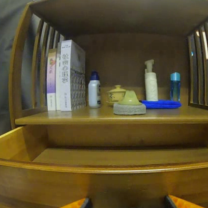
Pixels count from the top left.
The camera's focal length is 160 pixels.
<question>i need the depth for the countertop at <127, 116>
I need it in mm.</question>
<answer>About 320mm</answer>
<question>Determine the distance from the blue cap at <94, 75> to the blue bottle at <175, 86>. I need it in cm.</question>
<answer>About 28cm</answer>
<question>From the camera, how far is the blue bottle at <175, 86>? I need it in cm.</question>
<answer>About 53cm</answer>
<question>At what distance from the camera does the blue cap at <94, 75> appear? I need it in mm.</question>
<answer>About 526mm</answer>
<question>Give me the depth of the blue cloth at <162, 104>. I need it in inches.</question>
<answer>About 19in</answer>
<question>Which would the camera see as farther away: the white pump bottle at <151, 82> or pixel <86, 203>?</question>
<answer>The white pump bottle at <151, 82></answer>
